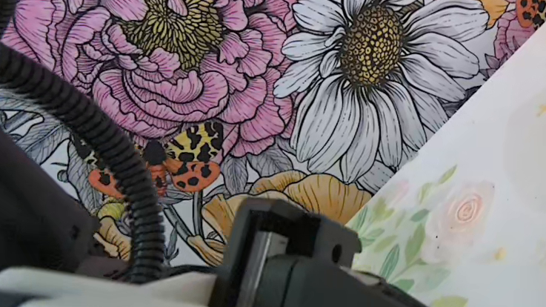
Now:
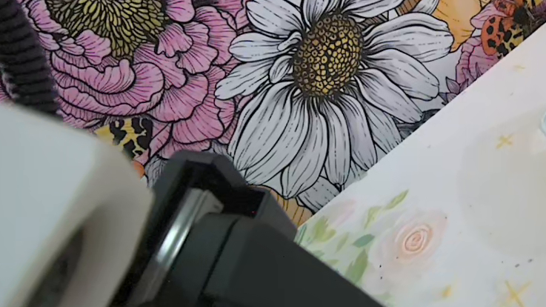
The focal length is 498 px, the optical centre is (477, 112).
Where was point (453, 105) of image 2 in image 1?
[493, 80]
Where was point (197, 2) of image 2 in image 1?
[249, 11]
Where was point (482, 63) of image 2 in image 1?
[519, 36]
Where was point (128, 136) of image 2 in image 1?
[203, 139]
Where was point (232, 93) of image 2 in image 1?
[289, 91]
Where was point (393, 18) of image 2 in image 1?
[428, 2]
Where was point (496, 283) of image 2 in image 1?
[544, 241]
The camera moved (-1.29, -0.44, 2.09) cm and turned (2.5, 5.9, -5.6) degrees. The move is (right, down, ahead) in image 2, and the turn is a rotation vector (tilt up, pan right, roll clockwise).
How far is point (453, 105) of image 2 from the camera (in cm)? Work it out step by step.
In image 1: (493, 80)
Lens distortion: small
With the camera's turn undone = (493, 80) rotated by (-2.5, -5.9, 5.6) degrees = (444, 101)
Parallax in x = 444 − 453 = -9 px, too small to triangulate
Estimated depth ≈ 64.8 cm
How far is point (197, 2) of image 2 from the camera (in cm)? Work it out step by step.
In image 1: (249, 11)
Lens distortion: small, but non-square pixels can throw off triangulation
Estimated depth ≈ 53.3 cm
